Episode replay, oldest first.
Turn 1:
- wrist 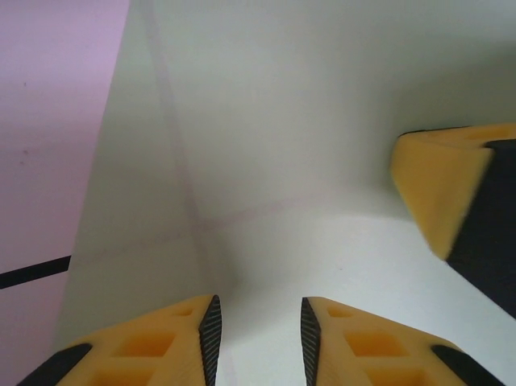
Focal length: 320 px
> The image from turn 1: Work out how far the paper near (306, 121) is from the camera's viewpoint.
roughly 12.1 cm
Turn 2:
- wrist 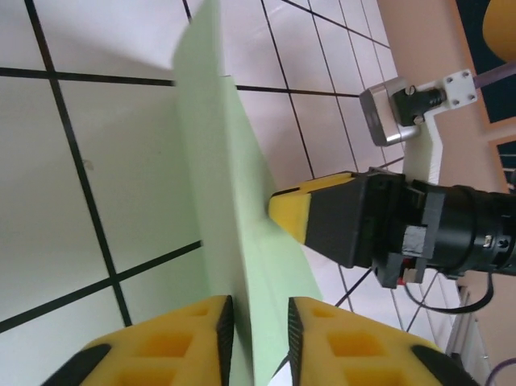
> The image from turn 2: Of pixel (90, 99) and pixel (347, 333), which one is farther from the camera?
pixel (90, 99)
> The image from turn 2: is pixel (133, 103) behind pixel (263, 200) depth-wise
no
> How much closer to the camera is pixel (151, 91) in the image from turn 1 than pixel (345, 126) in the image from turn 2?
27.6 cm
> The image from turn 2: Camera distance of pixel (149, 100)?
roughly 18.4 cm
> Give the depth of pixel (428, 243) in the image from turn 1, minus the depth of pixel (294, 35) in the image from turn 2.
-23.3 cm
